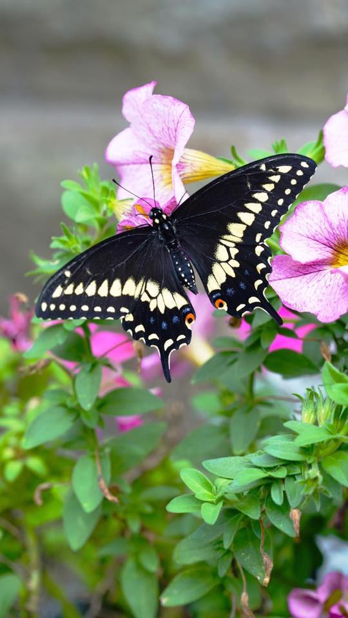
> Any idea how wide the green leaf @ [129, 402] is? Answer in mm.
Somewhere near 8 millimetres.
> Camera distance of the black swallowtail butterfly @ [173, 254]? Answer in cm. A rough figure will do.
The black swallowtail butterfly @ [173, 254] sits about 31 centimetres away.
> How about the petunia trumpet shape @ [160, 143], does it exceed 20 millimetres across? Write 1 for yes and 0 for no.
1
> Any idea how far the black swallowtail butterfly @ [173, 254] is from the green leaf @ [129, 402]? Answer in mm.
It's about 48 millimetres.
